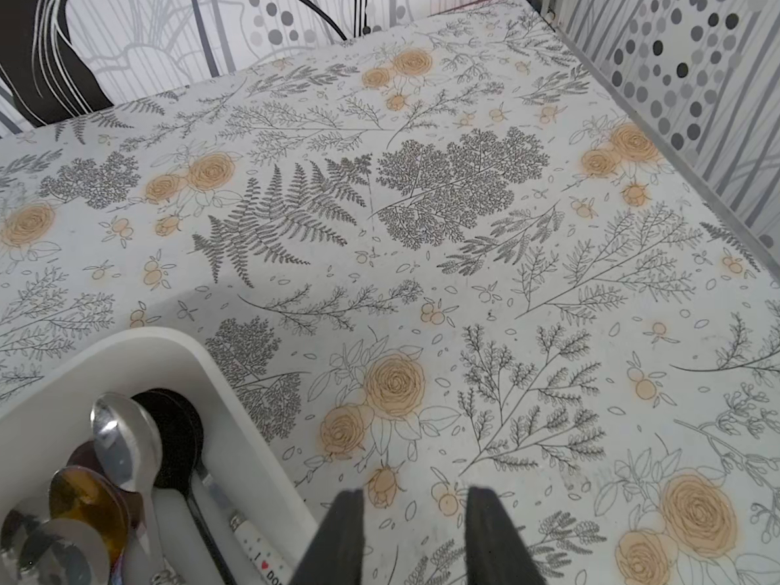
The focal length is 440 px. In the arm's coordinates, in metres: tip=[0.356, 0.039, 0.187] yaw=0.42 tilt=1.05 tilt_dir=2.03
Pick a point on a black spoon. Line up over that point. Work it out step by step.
Black spoon: pixel (181, 432)
Where the gripper would land: (436, 552)
Gap right in the picture: about -0.148 m
Gap up in the picture: about 0.054 m
Picture right, in the arm's axes = (cos(yaw), sin(yaw)) = (cos(0.42), sin(0.42)) = (0.913, 0.408)
Picture up, in the arm's axes = (-sin(yaw), cos(yaw)) = (-0.408, 0.913)
Move = gap right * picture right + gap up * picture up = -0.148 * (0.913, 0.408) + 0.054 * (-0.408, 0.913) = (-0.157, -0.011) m
New position = tip + move = (0.356, 0.039) + (-0.157, -0.011) = (0.199, 0.028) m
Distance to move = sqrt((-0.157)^2 + (-0.011)^2) = 0.157 m
Lined up before the move (within 0.02 m)? 0.157 >= 0.02, so no
